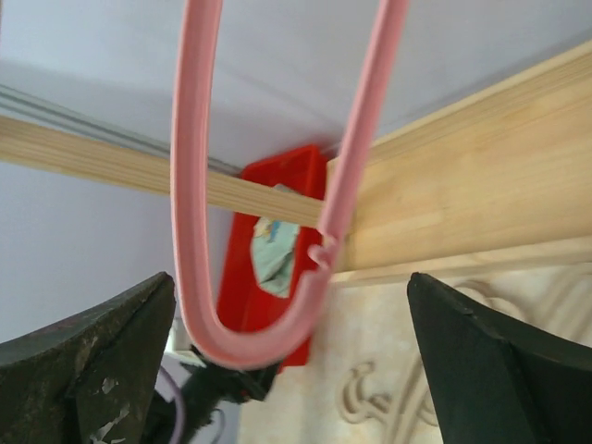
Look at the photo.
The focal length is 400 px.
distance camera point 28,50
63.5 centimeters

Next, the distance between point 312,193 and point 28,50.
51.6 centimeters

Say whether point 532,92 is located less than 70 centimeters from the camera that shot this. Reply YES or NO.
YES

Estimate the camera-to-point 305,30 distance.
53.4 centimeters

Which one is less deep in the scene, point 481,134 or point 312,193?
Point 481,134

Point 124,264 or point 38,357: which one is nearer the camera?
Point 38,357

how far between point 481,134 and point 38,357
60.3 centimeters

